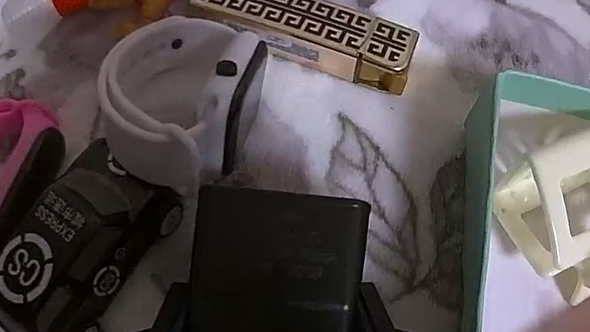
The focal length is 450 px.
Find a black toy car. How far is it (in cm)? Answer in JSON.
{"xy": [70, 254], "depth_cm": 10.4}
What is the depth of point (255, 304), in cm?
9.8
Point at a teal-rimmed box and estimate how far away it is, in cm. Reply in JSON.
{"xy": [487, 174], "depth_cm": 10.5}
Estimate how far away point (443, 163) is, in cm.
13.8
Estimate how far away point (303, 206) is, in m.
0.103
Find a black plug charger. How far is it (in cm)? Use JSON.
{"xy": [275, 269], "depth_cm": 9.9}
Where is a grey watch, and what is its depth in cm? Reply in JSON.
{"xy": [165, 100], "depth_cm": 14.9}
